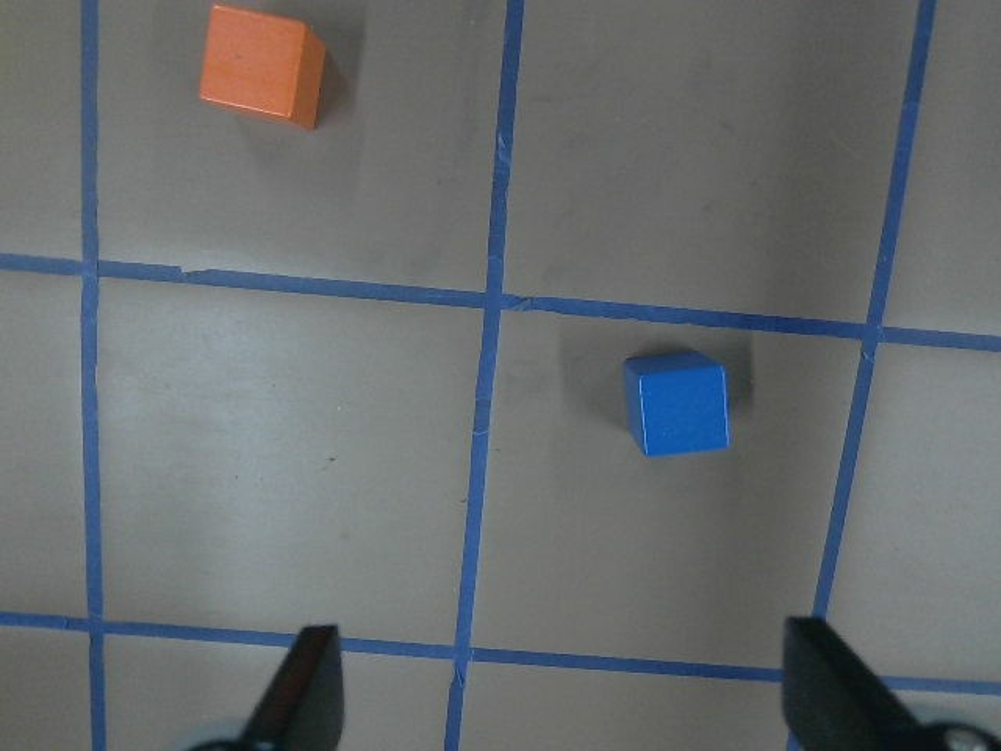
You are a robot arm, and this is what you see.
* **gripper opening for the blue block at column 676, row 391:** 57 millimetres.
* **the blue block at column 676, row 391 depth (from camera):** 405 millimetres.
